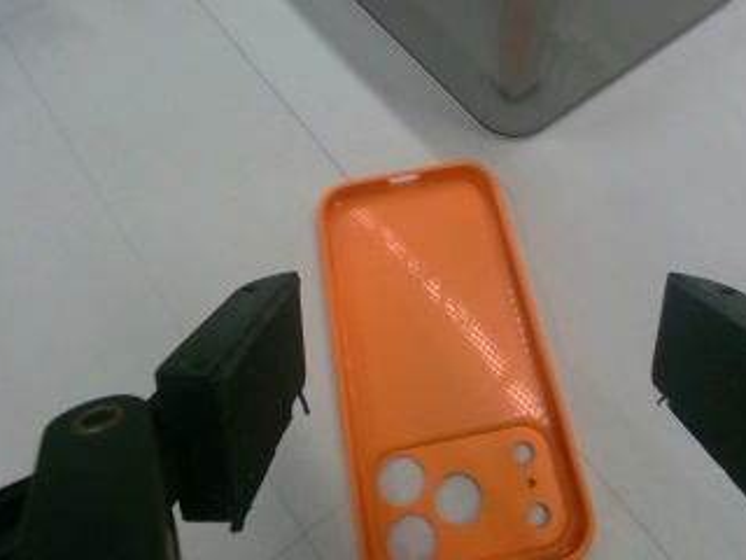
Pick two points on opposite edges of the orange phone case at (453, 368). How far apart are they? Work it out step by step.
Physical size ≈ 7.7 cm
Opposite edges: (339, 384), (547, 356)
Size in the image = √((547 - 339)² + (384 - 356)²) = 210 px
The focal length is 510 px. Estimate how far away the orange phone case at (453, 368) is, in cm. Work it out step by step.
Distance from the camera = focal length · physical size / size in the image = 510 · 7.7 / 210 = 18.7 cm
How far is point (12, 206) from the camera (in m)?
0.225
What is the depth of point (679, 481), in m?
0.176
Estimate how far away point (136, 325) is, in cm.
20.4
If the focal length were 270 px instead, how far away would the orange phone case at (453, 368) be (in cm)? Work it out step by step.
Distance from the camera = focal length · physical size / size in the image = 270 · 7.7 / 210 = 9.9 cm
